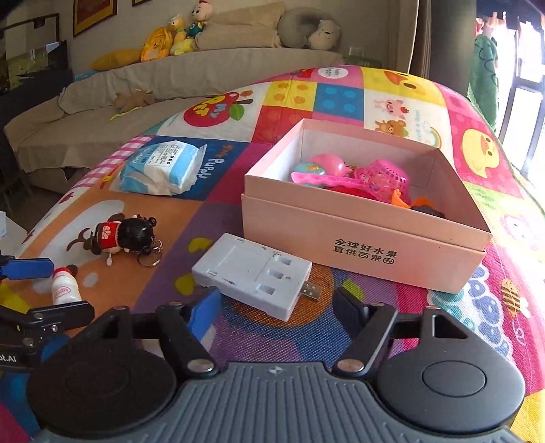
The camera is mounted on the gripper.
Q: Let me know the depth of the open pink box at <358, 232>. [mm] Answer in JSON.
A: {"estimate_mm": 179}
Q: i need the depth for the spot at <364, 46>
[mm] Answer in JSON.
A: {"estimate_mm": 1029}
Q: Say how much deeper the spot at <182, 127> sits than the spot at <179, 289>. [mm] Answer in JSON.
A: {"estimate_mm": 268}
